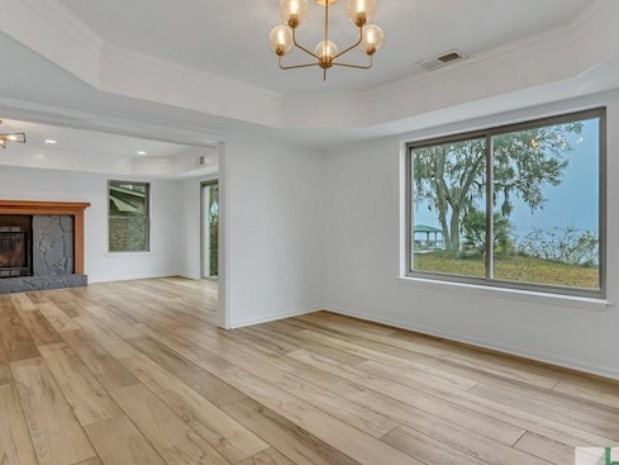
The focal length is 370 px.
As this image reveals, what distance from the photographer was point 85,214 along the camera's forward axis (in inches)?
308

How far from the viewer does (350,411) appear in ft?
8.42

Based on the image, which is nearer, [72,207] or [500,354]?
[500,354]

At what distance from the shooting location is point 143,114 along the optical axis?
373 cm

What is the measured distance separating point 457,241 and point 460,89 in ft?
5.58

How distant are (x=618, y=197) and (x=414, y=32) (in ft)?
7.03

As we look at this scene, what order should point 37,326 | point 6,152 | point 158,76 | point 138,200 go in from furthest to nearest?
1. point 138,200
2. point 6,152
3. point 37,326
4. point 158,76

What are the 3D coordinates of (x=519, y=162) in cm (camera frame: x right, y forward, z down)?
(212, 385, -70)

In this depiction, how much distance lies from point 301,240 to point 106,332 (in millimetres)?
2714

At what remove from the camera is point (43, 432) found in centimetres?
223

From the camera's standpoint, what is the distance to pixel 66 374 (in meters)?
3.09

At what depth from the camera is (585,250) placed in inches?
136

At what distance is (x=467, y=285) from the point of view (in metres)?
4.11

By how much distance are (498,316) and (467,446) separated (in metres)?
1.96

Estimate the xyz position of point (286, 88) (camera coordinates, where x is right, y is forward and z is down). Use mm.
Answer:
(-250, 4039, -1558)

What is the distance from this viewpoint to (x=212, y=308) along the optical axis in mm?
5660

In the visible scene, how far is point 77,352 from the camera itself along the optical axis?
361cm

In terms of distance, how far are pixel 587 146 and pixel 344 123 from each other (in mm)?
2297

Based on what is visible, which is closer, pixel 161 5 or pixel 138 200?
pixel 161 5

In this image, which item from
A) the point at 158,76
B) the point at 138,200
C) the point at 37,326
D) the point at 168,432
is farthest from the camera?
the point at 138,200

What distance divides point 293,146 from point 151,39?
2.56 meters

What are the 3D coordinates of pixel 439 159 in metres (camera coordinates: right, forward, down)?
(1.56, 4.53, -0.88)
